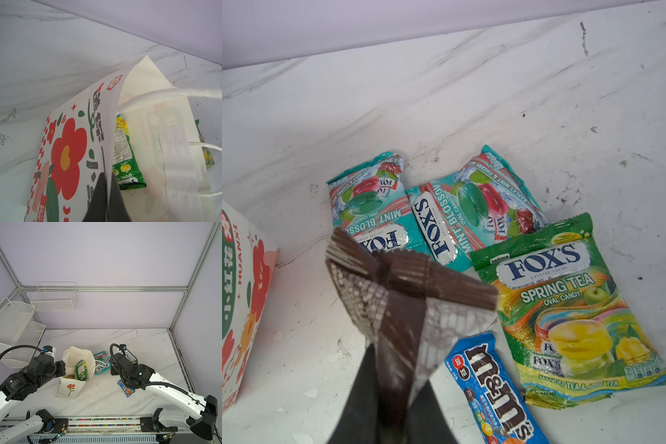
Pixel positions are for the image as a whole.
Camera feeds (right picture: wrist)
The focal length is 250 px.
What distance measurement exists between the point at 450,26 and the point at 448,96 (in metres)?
0.17

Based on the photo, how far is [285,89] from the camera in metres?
0.47

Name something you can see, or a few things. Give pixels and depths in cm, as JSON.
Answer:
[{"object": "dark brown packet", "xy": [403, 296], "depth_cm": 7.6}, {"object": "green pouch", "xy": [564, 315], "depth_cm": 28.6}]

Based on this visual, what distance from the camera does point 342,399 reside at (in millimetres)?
288

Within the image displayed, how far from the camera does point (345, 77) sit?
0.47m

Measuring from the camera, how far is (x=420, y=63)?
1.505 feet

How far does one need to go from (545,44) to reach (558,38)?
0.076 feet

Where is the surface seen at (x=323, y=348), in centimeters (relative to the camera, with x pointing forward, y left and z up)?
(30.6, 16.0, -15.7)

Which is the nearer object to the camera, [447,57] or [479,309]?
[479,309]

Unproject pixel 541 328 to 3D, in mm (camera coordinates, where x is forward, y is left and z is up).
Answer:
(284, -94, -101)

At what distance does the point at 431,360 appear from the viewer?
2.90 inches

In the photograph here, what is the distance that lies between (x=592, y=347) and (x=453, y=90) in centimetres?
37.7

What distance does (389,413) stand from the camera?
0.07m

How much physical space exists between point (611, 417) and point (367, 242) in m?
0.30

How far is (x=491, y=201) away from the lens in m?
0.32

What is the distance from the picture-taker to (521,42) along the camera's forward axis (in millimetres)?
454

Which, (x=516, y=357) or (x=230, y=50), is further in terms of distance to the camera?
(x=230, y=50)
